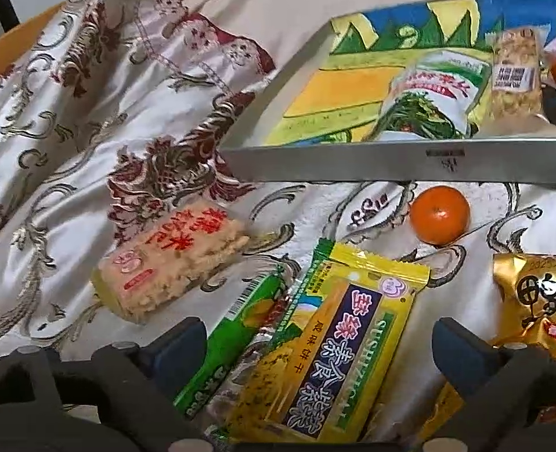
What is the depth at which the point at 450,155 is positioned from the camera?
24.0 cm

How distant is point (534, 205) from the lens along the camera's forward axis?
0.674 feet

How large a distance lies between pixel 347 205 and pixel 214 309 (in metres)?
0.112

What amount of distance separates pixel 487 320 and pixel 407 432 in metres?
0.056

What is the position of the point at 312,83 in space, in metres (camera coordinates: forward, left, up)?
(0.432, -0.034, 0.147)

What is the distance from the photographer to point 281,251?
27.5cm

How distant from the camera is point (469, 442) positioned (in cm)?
5.5

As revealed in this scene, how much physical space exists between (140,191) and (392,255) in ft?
0.751

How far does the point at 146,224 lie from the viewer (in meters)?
0.350

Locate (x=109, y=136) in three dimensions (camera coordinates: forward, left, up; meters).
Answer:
(0.401, 0.167, 0.087)

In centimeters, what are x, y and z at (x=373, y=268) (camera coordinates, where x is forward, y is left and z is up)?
(19.9, -4.4, -2.0)

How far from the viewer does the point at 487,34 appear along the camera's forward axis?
35.7 centimetres

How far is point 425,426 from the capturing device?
5.79 inches

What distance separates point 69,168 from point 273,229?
0.697 feet

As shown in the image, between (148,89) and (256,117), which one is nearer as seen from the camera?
(256,117)

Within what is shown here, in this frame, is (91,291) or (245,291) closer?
(245,291)

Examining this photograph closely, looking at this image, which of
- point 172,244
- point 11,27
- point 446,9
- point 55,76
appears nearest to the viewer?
point 172,244

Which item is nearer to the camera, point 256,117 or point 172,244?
point 172,244

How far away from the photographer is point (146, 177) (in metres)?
0.361

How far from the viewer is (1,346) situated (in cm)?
25.8

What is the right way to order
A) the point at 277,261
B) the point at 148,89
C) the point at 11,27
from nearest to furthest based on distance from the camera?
the point at 277,261 → the point at 148,89 → the point at 11,27

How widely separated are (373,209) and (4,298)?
29.6 centimetres

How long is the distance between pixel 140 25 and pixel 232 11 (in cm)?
14.0
